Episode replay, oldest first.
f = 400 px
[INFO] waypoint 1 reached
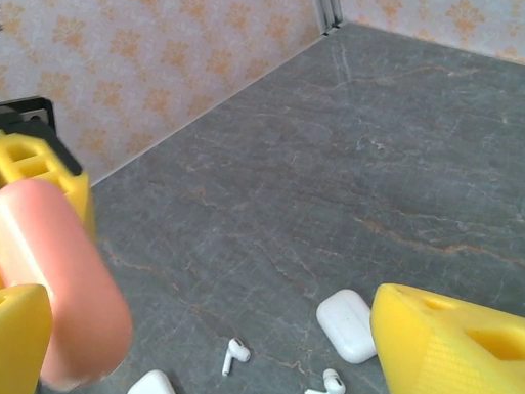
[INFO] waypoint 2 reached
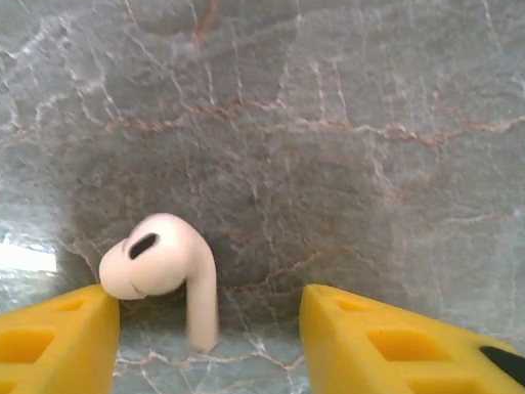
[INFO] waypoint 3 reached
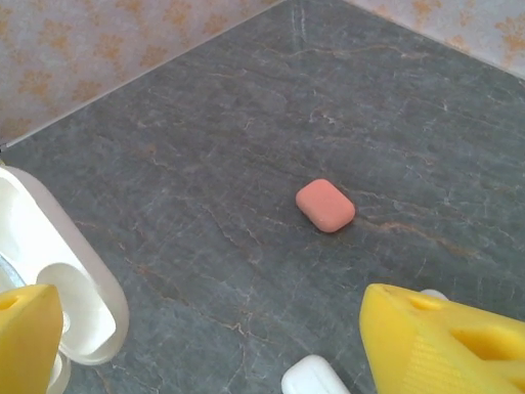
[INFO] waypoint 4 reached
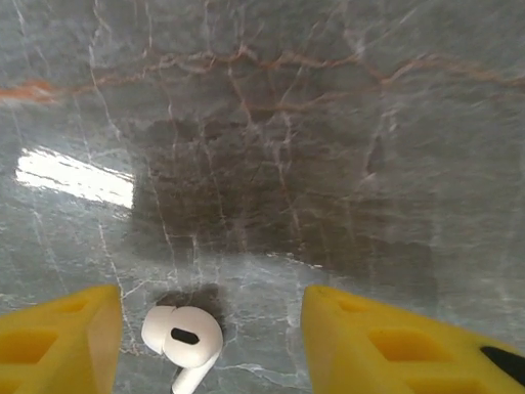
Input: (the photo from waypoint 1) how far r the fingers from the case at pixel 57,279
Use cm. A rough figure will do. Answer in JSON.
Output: {"answer_cm": 4}
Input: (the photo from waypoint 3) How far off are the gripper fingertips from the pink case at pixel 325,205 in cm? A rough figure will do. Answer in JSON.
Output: {"answer_cm": 35}
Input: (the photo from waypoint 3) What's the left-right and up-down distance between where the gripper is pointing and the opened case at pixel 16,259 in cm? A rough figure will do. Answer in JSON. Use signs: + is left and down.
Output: {"left_cm": 5, "down_cm": 0}
